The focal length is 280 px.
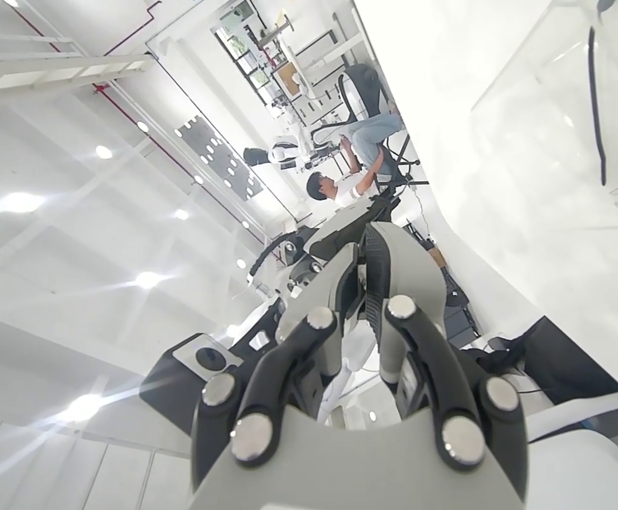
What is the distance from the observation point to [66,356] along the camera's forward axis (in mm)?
3822

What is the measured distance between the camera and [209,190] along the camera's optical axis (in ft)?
20.19

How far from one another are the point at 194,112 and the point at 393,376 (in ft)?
22.09

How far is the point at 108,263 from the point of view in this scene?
444.9cm

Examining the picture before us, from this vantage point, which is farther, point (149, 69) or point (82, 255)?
point (149, 69)

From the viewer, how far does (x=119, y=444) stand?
153.34 inches

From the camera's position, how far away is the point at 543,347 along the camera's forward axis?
2.457 feet

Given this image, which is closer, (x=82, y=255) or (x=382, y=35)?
(x=382, y=35)

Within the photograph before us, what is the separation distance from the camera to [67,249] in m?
4.24

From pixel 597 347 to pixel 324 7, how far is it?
11.873 feet

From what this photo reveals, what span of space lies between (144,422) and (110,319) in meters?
1.36

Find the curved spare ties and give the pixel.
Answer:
[595,96]

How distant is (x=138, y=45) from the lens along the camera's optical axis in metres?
5.34

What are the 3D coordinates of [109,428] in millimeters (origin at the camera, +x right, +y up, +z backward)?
(-2255, -2013, -3884)

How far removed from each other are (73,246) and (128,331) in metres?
1.32

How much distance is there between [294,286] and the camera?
0.21 metres

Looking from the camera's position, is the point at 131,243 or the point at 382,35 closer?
the point at 382,35

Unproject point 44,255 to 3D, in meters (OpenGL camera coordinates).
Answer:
(-3.120, 0.015, -4.066)
